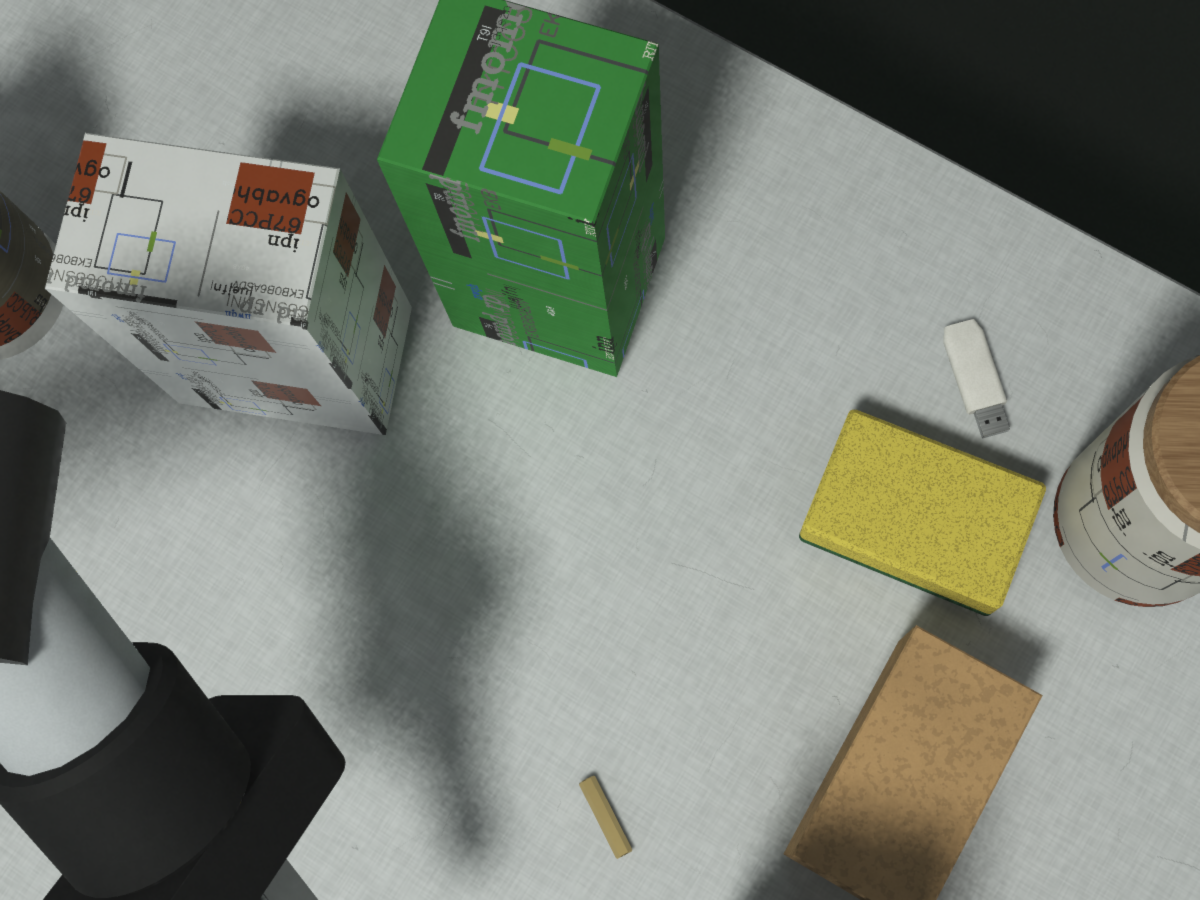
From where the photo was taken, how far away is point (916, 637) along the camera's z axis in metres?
0.63

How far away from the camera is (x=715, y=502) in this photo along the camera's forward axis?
27.76 inches

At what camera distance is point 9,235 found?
68.0 cm

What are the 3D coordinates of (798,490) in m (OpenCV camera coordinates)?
(0.086, 0.018, 0.704)

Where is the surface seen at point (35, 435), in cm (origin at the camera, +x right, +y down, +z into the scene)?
(-14.8, -0.4, 42.5)

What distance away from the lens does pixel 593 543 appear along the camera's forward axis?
70.4 centimetres

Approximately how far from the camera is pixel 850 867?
0.61m

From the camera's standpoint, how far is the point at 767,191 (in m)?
0.74

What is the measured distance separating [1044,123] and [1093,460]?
1.554 ft

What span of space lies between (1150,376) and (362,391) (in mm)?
341

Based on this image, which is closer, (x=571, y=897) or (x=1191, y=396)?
(x=1191, y=396)

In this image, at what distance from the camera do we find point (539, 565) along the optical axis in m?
0.70

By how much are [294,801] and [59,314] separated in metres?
0.34

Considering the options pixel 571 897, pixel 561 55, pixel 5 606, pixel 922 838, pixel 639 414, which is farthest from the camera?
pixel 639 414

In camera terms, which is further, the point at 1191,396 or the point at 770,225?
the point at 770,225

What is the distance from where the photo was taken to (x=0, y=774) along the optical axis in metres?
0.45

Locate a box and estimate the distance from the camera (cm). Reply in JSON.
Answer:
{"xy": [533, 176], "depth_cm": 54.4}

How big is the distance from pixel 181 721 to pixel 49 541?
63 millimetres
